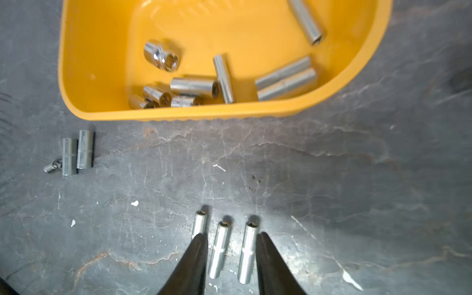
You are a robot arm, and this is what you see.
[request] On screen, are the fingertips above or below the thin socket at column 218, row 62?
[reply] below
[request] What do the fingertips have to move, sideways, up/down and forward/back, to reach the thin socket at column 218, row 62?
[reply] 0.5 inches left / 3.3 inches up / 4.5 inches forward
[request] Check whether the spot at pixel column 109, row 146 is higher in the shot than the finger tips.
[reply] yes
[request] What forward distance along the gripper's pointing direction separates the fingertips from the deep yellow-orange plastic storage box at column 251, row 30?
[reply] 5.0 inches
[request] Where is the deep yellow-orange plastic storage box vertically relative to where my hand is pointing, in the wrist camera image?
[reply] 4.4 inches up
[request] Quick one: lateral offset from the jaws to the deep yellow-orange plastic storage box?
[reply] 0.7 inches right
